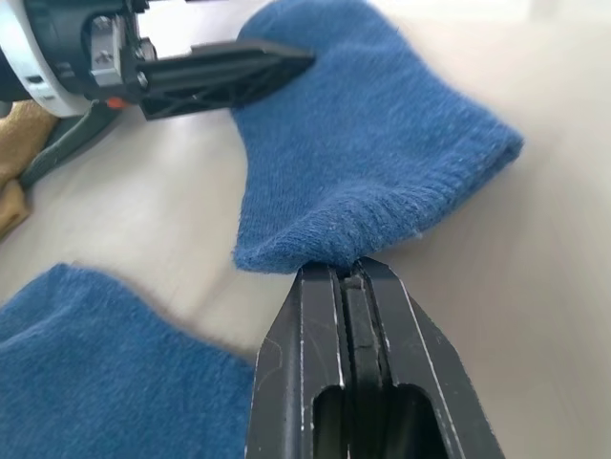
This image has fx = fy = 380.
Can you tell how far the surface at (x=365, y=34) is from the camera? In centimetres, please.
About 15.5cm
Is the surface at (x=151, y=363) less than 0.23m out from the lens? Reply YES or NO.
YES
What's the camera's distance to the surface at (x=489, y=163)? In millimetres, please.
About 102mm
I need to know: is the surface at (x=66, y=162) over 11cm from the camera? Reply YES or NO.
YES
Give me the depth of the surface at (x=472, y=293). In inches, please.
About 3.9in
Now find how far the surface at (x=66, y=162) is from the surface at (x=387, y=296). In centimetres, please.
About 24.0cm
